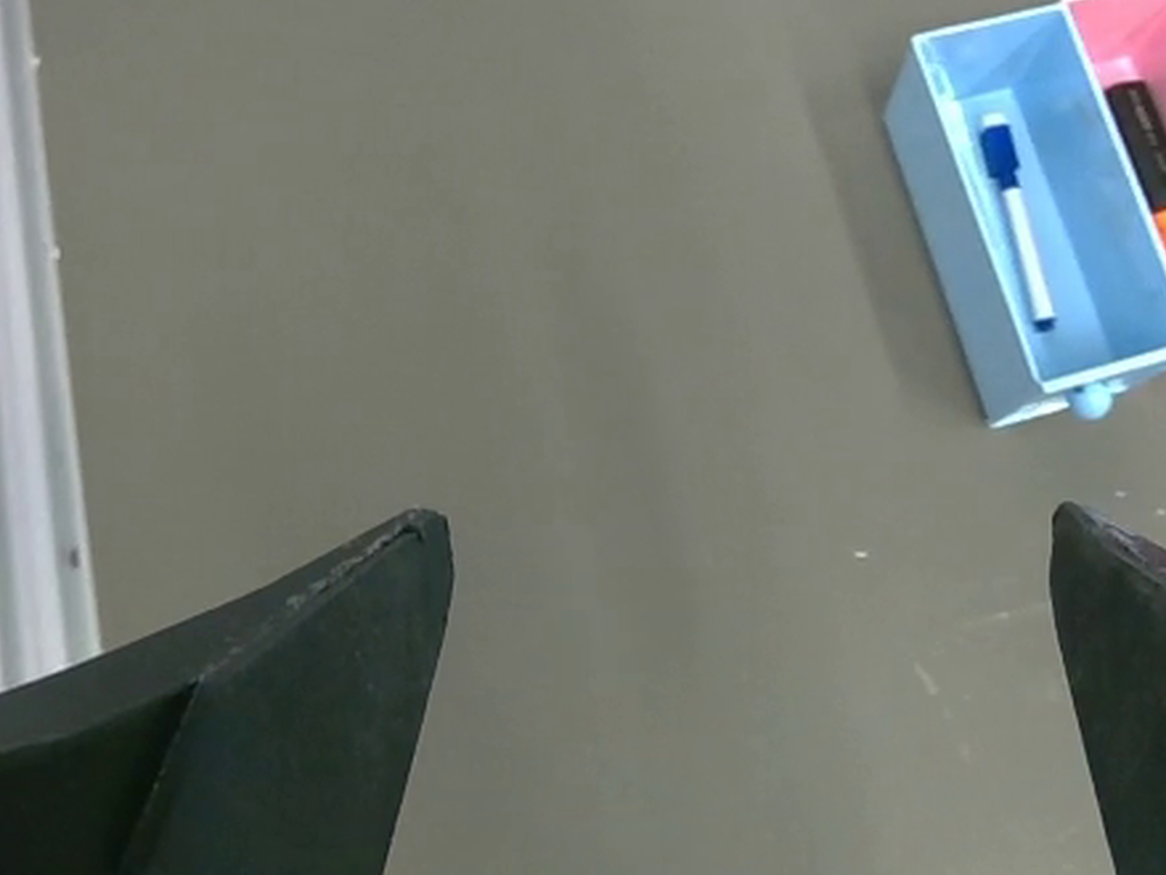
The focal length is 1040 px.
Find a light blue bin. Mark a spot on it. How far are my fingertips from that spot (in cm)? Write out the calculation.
Where the fingertips would meet: at (743, 533), depth ~ 14.9 cm
Light blue bin: at (1021, 67), depth ~ 50.4 cm
Ahead = object depth - fingertip depth = 50.4 - 14.9 = 35.5 cm
Right of the fingertips ~ 13.8 cm
Down from the fingertips ~ -18.1 cm
Distance = sqrt(ahead**2 + right**2 + down**2) = sqrt(35.5**2 + 13.8**2 + (-18.1)**2) = 42.2 cm
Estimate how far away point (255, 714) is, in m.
0.094
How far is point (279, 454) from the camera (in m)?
0.446
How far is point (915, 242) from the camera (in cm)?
50.8
